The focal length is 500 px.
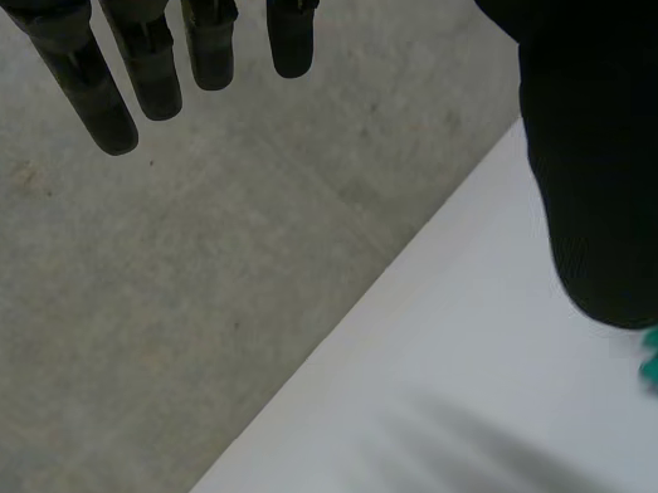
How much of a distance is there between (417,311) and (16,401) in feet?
1.553

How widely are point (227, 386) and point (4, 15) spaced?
0.514 meters

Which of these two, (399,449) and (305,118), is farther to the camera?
(305,118)

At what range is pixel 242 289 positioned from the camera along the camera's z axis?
0.628 metres

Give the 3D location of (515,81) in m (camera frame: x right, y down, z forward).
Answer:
(0.278, -0.247, 0.755)

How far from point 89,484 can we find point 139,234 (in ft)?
1.012

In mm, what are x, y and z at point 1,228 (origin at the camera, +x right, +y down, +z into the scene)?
(-378, -21, 551)

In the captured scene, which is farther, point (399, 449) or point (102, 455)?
point (102, 455)

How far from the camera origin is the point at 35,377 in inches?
21.95

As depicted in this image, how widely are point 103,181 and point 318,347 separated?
337 mm

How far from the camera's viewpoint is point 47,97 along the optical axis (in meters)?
0.569

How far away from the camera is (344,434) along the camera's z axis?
18.30 inches

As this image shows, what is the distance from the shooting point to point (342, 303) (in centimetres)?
66.5

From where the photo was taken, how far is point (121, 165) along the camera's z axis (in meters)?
0.591

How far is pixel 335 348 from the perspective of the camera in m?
0.604

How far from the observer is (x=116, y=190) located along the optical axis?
1.929 feet

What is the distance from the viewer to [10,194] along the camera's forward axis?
21.84 inches

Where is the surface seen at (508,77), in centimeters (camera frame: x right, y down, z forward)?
(26.7, -25.2, 75.2)

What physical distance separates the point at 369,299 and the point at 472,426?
27.8 centimetres

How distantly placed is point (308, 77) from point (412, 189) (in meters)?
0.207
